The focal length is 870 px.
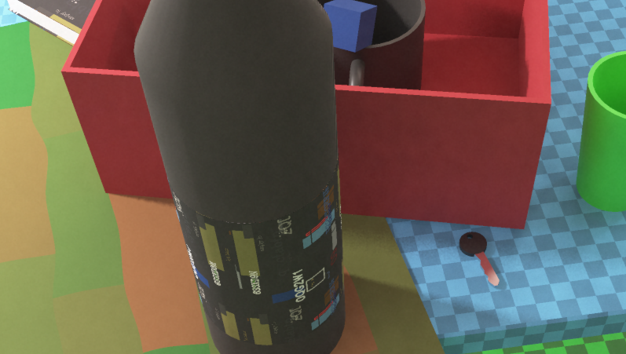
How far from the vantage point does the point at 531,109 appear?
0.510 meters

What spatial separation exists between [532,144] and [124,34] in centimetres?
30.3

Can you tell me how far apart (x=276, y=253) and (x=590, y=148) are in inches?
9.78

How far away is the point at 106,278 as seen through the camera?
1.926 ft

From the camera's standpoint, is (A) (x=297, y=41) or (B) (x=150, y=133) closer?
(A) (x=297, y=41)

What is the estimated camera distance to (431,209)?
1.951 ft

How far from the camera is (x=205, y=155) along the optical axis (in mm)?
381

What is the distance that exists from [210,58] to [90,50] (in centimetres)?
25.6

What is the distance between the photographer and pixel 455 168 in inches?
22.00

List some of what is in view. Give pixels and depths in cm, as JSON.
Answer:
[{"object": "block", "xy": [351, 23], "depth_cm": 58.1}, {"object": "key", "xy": [477, 252], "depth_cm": 58.3}, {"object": "cup", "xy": [612, 134], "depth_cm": 54.4}]

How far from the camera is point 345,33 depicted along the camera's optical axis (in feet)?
1.921

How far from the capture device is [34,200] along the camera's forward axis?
0.636m

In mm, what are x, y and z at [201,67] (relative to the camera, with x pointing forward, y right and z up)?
(351, -45, 44)

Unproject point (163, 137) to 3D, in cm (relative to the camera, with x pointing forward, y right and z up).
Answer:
(39.3, -6.7, 1.8)

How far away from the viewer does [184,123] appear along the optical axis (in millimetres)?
370

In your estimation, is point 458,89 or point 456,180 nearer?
point 456,180

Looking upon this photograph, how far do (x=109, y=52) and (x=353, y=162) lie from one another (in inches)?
7.53

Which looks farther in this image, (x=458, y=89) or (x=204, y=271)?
(x=458, y=89)
